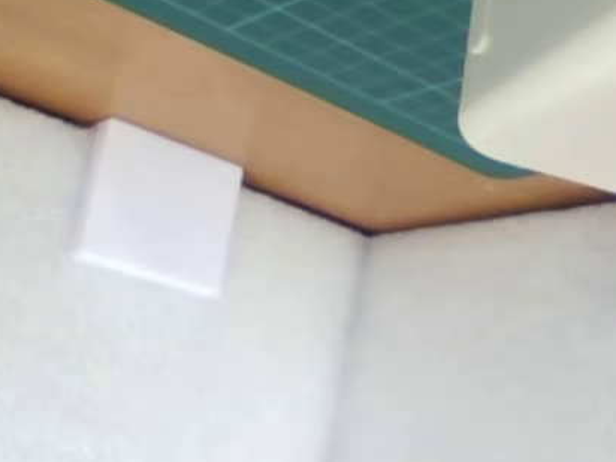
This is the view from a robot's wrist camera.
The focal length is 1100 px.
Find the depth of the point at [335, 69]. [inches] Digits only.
15.7
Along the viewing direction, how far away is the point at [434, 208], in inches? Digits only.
20.8
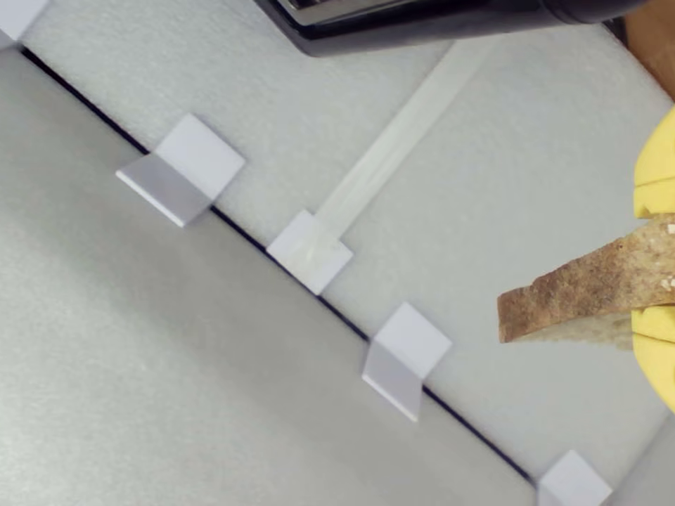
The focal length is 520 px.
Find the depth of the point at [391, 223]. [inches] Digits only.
21.2
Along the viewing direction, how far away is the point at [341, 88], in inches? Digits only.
20.1
